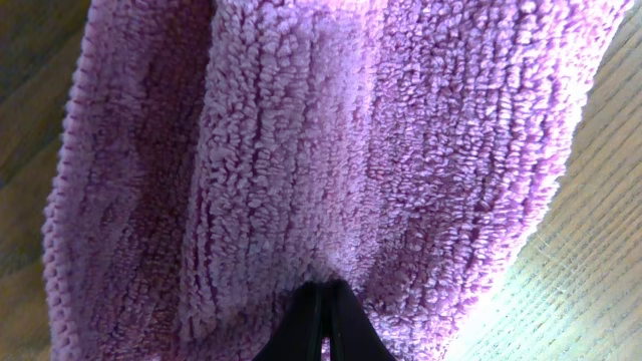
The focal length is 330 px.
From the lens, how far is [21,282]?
0.268ft

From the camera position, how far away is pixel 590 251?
11.0 centimetres

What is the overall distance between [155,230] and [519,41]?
95mm

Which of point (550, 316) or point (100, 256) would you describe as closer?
point (100, 256)

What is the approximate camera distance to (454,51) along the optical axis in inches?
2.85

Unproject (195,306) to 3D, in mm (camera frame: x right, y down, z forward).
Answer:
(-32, 32, 82)

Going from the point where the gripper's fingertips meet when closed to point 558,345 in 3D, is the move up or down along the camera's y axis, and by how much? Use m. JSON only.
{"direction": "down", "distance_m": 0.027}

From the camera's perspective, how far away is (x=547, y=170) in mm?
80

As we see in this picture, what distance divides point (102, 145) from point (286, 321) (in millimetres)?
56

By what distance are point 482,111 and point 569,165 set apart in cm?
4.5

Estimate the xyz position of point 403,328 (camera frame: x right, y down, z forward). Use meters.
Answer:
(0.022, 0.041, 0.089)

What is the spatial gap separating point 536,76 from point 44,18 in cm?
10.9

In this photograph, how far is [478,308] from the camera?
90mm

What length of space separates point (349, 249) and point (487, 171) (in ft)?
0.13

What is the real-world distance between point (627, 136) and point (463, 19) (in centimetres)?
7.4

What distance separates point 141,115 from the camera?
0.07 metres

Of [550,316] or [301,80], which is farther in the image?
[550,316]

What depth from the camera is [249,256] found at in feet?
0.26

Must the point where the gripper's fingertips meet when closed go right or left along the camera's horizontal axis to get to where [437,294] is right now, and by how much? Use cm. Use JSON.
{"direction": "right", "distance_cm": 3.2}

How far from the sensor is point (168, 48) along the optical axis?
2.76 inches

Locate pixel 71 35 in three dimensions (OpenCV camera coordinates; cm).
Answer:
(-5.5, -3.2, 7.0)

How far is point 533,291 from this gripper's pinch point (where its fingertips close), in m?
0.07

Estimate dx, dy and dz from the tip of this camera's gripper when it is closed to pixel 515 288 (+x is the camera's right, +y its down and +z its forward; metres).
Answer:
(0.065, 0.002, 0.012)

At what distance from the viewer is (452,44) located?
2.84 inches
